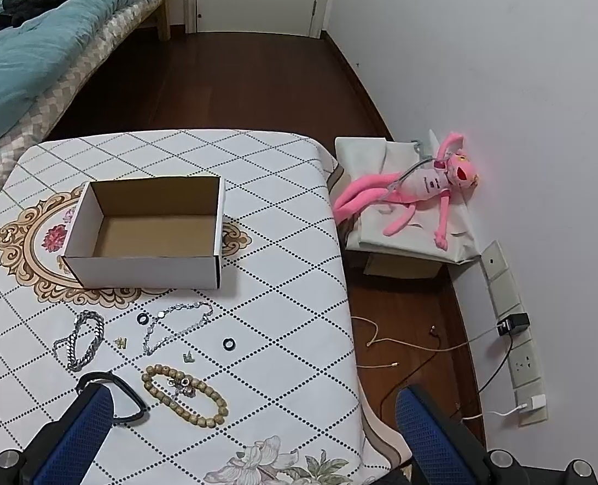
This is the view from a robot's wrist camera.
What's the camera's distance to the spot at (x=210, y=404)? [centimeters] Number only.

30.0

In three-dimensional space, how far apart are the spot at (x=399, y=31) and the spot at (x=91, y=282)? [centimeters] Number only.

133.0

How much distance separates the camera from the spot at (x=236, y=154)? [centimeters] Number only.

52.1

How much distance separates the camera from the spot at (x=130, y=89)? [centimeters] Number only.

137.3

Depth estimate for the spot at (x=224, y=118), please. [centimeters] Number only.

129.5

From the camera, how far is the spot at (x=399, y=31)? [centimeters] Number only.

109.7

